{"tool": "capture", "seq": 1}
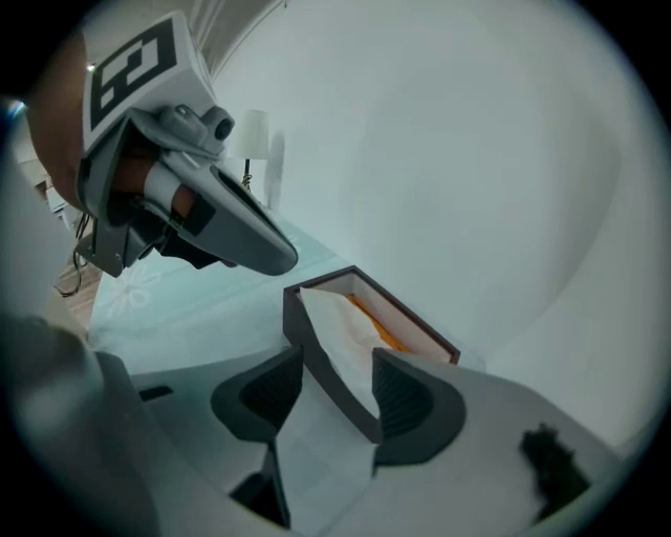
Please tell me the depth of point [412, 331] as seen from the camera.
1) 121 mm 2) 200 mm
2
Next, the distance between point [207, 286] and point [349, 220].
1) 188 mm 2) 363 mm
2
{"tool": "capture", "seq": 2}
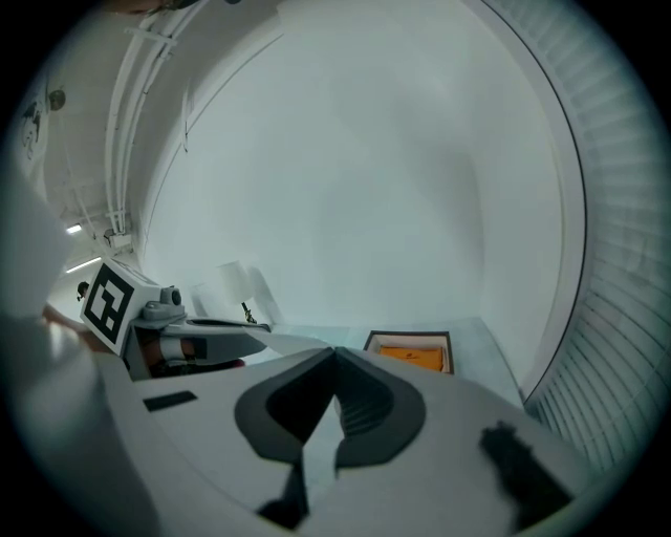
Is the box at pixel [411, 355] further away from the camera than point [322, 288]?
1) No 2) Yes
1
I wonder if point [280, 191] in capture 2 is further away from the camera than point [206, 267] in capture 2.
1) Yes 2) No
2
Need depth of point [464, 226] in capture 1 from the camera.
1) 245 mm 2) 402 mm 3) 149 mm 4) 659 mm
1
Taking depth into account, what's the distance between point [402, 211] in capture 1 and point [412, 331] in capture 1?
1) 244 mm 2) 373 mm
1
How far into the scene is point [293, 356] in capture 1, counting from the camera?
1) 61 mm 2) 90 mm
2
